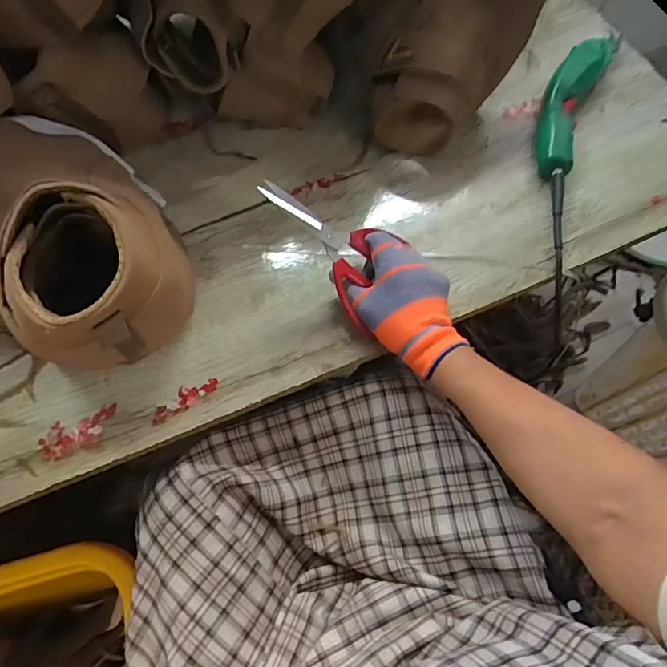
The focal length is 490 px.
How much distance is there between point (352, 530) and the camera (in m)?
0.484

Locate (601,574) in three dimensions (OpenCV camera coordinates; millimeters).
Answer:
(184, 166, 339)

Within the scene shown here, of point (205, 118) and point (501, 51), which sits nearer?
point (501, 51)

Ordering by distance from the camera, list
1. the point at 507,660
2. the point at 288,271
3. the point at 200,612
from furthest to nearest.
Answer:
the point at 288,271 → the point at 200,612 → the point at 507,660

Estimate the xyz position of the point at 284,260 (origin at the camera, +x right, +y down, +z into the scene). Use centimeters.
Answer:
(-5.3, -7.9, 53.5)

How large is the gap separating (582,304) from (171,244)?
0.982 m

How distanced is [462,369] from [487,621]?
0.186 metres

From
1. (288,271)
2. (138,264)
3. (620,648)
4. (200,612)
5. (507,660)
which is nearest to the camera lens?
(620,648)

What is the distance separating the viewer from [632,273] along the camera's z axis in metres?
1.118

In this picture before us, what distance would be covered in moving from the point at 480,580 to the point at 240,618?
0.211 meters

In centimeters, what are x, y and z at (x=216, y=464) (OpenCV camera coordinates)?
(-11.4, 12.8, 48.3)

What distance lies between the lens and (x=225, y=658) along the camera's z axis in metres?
0.404

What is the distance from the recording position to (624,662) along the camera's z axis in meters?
0.236

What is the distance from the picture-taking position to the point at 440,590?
0.428 metres

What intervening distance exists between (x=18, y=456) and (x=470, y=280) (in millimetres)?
472

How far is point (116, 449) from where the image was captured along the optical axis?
1.478 ft

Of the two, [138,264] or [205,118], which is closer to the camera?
[138,264]

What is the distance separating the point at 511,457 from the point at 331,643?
0.718 feet

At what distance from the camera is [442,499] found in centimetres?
45.4

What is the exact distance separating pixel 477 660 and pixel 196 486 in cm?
27.5

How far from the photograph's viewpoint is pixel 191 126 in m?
0.615

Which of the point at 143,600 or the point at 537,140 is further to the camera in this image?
the point at 537,140

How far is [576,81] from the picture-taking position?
1.960 ft
